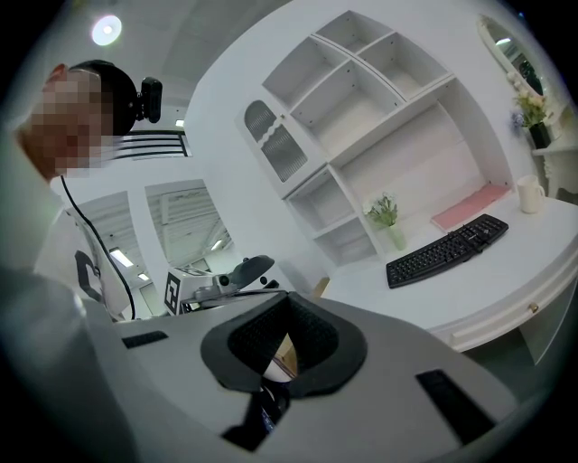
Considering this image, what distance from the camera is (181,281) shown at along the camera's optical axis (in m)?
0.137

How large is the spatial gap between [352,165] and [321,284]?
0.755 m

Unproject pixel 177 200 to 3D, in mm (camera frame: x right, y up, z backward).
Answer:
(-1942, 476, -1939)

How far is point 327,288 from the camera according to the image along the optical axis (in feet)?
2.047

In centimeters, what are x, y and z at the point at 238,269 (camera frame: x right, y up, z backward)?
(-31.2, -25.2, -77.8)

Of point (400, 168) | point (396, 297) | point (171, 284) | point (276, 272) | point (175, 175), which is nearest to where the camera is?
point (171, 284)

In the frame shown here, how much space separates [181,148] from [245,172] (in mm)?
1703

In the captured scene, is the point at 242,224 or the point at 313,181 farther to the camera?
the point at 242,224

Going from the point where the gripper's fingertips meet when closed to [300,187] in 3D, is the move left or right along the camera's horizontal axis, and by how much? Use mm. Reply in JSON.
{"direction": "right", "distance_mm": 53}

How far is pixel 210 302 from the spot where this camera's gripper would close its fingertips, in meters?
0.102

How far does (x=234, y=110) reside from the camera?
1.009m

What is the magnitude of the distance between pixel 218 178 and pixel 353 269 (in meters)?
1.589

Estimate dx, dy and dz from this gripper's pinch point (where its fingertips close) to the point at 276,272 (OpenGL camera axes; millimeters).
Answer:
(-91, -261, -831)

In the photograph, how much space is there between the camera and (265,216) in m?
1.169

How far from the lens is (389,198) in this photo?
1.592 ft

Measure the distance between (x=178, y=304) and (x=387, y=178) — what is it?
87.4 cm

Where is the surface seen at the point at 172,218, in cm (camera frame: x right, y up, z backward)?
(-225.7, 18.5, -215.3)

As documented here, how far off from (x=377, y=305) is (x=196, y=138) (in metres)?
2.480

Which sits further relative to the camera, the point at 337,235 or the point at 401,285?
the point at 337,235

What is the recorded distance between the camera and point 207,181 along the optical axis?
1.580 meters

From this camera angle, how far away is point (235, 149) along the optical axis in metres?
1.142

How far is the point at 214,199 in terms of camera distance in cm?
158.8

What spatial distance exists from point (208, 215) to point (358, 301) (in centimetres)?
329.6

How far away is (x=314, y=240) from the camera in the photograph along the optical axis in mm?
703

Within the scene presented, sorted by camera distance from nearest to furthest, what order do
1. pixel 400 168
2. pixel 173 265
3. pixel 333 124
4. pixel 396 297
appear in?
pixel 396 297 → pixel 400 168 → pixel 333 124 → pixel 173 265

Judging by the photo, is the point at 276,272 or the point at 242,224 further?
the point at 242,224

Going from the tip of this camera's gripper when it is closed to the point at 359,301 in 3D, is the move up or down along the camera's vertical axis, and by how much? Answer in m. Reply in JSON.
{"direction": "down", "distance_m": 0.203}
